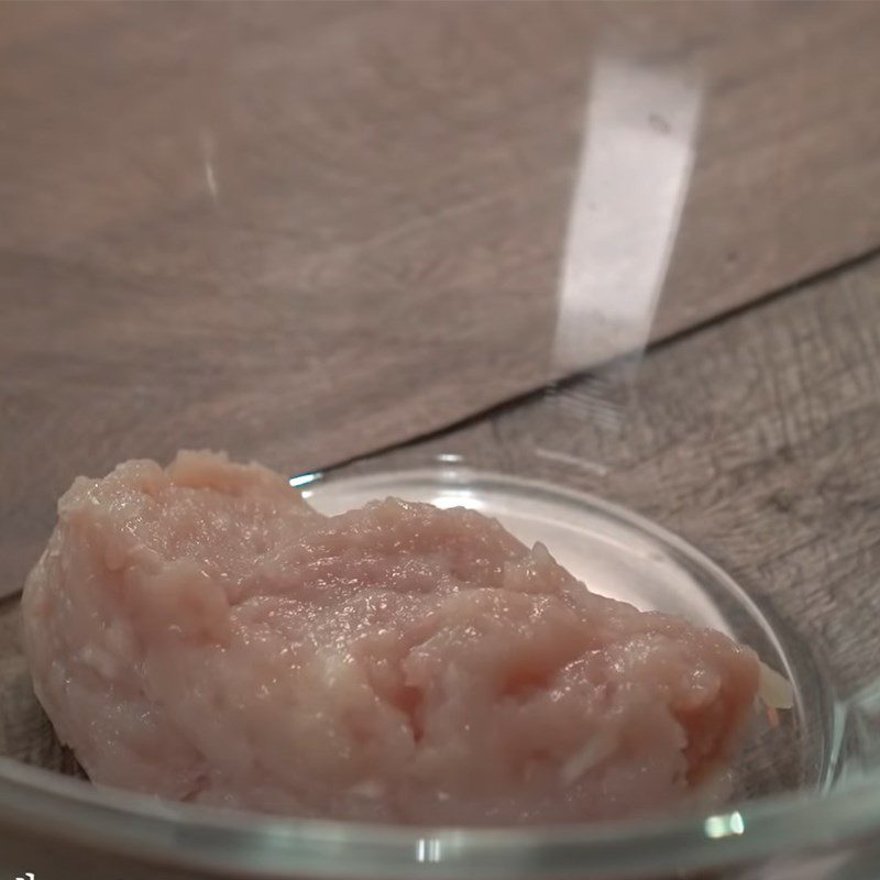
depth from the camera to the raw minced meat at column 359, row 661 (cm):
36.4
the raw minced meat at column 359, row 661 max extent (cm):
13.0
